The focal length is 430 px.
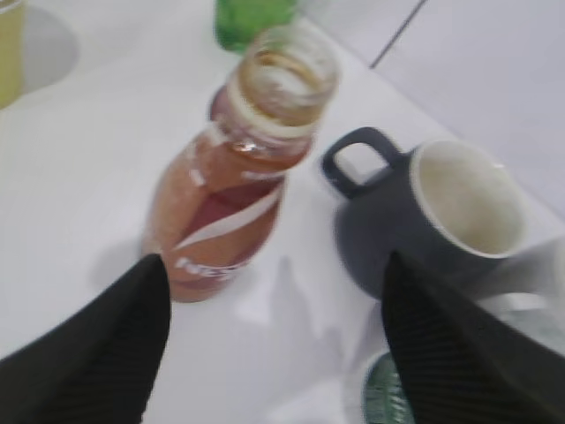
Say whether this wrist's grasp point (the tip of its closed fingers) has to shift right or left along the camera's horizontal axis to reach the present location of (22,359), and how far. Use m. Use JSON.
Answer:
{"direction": "left", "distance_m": 0.042}

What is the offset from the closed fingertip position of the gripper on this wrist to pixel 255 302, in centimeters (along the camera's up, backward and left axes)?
(-4.3, -15.6, 1.7)

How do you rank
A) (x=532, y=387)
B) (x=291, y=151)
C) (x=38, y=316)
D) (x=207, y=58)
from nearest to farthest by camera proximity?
(x=532, y=387) → (x=291, y=151) → (x=38, y=316) → (x=207, y=58)

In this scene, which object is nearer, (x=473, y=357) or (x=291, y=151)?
(x=473, y=357)

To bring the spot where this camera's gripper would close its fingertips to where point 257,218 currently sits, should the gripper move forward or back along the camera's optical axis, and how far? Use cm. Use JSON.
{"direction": "forward", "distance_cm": 6.4}

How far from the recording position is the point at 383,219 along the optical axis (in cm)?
26.9

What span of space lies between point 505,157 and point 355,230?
0.252 meters

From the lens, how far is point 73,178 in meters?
0.281

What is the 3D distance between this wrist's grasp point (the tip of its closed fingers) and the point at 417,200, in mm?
143

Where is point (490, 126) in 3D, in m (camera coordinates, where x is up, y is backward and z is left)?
(0.071, -0.445, -0.210)

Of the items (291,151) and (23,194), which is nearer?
(291,151)

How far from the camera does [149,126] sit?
12.39 inches

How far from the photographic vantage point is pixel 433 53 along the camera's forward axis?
432mm

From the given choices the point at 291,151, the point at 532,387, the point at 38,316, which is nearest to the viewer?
the point at 532,387

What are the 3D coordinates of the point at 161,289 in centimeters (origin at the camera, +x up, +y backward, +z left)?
(-2.4, -11.2, 3.2)

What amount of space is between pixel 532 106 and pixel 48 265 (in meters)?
0.426

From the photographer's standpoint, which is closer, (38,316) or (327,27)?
(38,316)

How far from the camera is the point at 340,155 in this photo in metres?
0.352

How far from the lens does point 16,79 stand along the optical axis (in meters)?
0.279

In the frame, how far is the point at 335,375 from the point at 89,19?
320mm

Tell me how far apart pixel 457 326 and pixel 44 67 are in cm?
33.0

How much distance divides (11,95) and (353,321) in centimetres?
26.9

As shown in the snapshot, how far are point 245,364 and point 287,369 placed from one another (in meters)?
0.025

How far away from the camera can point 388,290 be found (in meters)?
0.117

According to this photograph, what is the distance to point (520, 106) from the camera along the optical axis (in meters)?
0.422

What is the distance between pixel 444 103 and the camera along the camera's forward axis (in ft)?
1.476

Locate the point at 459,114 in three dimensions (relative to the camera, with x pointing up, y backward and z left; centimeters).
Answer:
(8.5, -45.3, -18.2)
